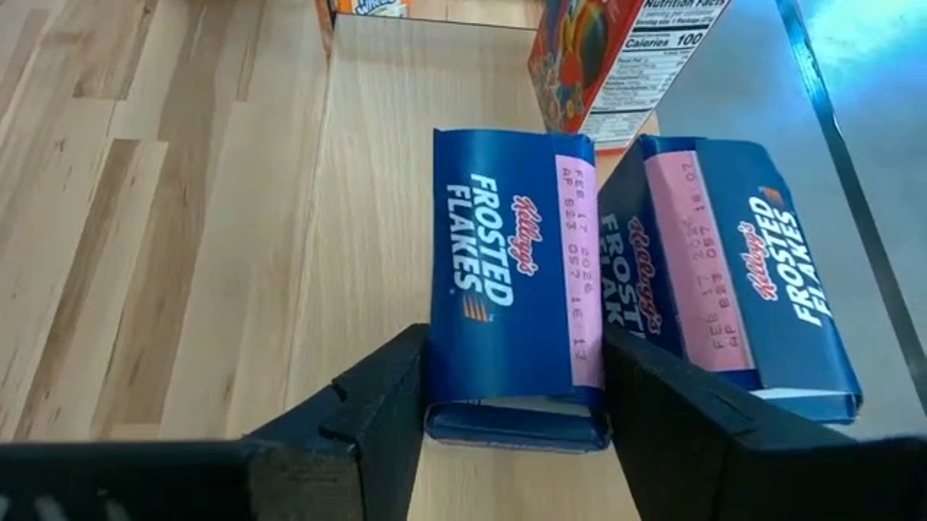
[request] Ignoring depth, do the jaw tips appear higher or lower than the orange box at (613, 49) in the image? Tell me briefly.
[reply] The jaw tips are lower in the image.
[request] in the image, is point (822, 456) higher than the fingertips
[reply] No.
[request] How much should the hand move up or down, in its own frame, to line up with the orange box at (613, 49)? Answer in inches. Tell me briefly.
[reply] 2.7 inches up relative to the gripper axis.
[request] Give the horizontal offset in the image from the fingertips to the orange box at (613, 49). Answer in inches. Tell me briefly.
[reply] From here, 1.9 inches right.
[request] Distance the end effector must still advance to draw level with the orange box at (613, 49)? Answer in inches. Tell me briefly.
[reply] 4.5 inches more.
